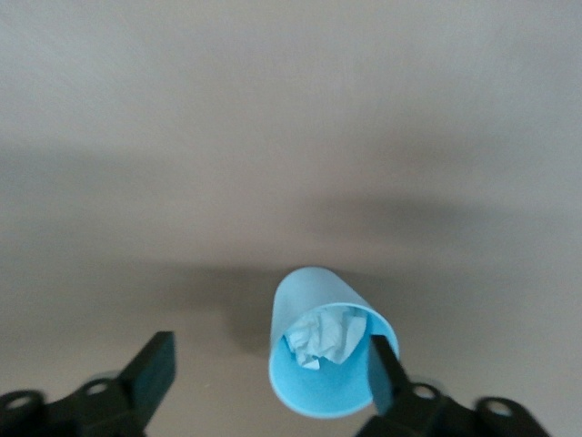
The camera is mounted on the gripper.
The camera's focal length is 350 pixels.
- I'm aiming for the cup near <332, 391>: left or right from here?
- right
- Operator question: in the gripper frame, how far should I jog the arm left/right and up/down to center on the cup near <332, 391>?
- 3.4 cm to the right; 4.4 cm down
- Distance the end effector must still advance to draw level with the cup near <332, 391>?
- about 4.4 cm
